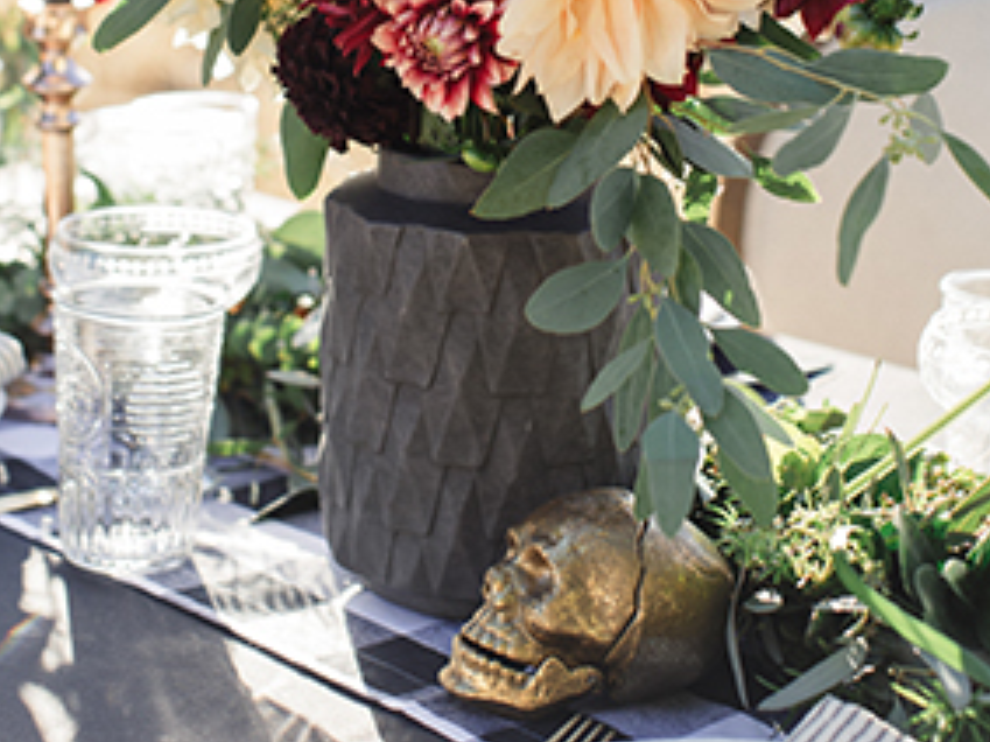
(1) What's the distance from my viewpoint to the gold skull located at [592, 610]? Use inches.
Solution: Estimated at 37.0in.
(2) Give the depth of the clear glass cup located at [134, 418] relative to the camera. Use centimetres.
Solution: The camera is 105.8cm from the clear glass cup located at [134, 418].
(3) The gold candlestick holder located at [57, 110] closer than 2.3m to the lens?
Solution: yes
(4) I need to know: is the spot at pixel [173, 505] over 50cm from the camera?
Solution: yes
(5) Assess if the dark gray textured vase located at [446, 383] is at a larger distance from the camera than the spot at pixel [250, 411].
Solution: no
